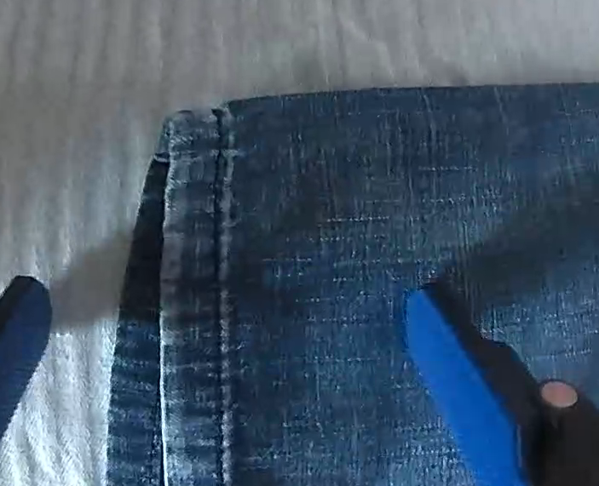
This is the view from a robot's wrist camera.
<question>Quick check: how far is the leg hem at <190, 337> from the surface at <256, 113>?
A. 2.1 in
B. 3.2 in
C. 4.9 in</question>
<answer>A. 2.1 in</answer>
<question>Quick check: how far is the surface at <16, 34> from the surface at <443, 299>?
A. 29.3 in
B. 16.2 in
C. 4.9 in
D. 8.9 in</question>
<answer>C. 4.9 in</answer>
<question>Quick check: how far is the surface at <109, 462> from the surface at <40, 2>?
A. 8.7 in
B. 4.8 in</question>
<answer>B. 4.8 in</answer>
